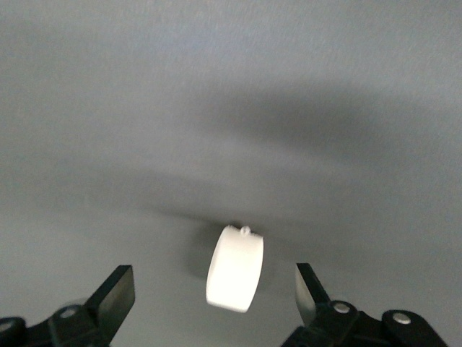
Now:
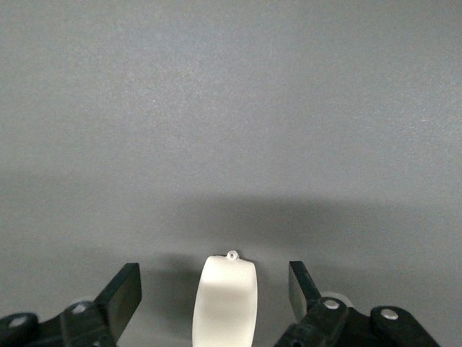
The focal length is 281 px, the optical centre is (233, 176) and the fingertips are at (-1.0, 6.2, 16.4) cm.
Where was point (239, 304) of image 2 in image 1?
[245, 287]
